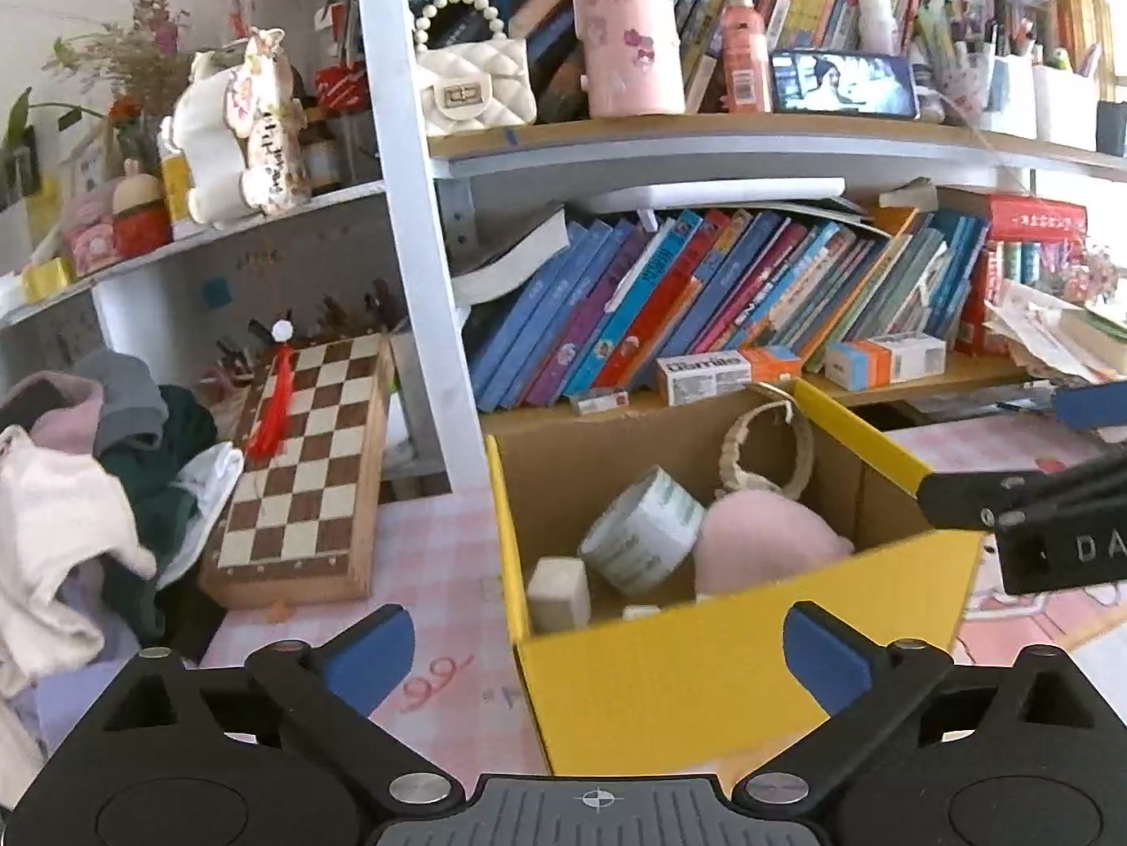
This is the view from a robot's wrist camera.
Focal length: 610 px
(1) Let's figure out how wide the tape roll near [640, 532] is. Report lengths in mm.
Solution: 79
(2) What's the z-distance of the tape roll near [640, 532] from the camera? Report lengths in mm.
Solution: 376
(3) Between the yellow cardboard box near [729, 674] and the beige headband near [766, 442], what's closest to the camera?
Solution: yellow cardboard box
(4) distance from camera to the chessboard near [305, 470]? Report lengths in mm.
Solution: 475
